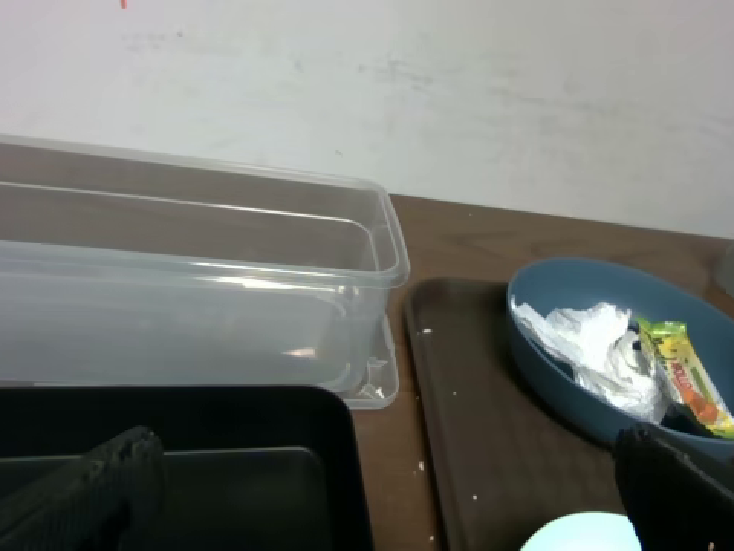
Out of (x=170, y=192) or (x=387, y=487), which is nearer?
(x=387, y=487)

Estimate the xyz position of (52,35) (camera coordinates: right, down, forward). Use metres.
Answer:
(-0.314, -0.240, 0.506)

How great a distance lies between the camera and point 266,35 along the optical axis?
1.691ft

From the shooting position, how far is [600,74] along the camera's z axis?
1.800 feet

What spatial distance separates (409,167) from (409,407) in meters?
0.347

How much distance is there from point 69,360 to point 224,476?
12.0cm

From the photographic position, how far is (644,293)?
41.9cm

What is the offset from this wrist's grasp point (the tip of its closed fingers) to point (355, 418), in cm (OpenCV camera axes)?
(-1.0, 5.5, 21.6)

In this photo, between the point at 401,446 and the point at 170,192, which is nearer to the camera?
the point at 401,446

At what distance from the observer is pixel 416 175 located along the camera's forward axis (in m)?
0.602

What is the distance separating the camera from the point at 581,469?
0.303 metres

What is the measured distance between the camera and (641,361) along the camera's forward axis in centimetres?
35.2

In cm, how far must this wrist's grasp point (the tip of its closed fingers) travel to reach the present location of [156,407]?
20.1

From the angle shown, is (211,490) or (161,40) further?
(161,40)

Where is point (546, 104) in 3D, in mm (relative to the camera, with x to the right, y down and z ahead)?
(208, -197, 564)

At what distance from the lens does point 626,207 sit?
0.638m

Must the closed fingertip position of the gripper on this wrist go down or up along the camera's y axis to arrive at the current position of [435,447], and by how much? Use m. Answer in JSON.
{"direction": "down", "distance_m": 0.070}

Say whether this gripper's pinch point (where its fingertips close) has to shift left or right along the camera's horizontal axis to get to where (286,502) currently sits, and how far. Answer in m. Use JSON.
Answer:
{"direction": "left", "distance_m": 0.044}

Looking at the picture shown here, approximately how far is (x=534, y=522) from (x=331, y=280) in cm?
17.3

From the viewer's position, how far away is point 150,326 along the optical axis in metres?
0.283

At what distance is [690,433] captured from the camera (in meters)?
0.295

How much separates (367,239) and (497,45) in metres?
0.318

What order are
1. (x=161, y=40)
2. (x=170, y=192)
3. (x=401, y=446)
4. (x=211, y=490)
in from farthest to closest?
(x=161, y=40), (x=170, y=192), (x=401, y=446), (x=211, y=490)

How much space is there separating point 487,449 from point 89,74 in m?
0.531

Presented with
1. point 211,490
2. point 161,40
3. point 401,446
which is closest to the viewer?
point 211,490

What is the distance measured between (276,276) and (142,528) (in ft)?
0.576

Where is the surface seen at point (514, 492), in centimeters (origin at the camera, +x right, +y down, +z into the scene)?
(8.5, 12.5, 28.2)
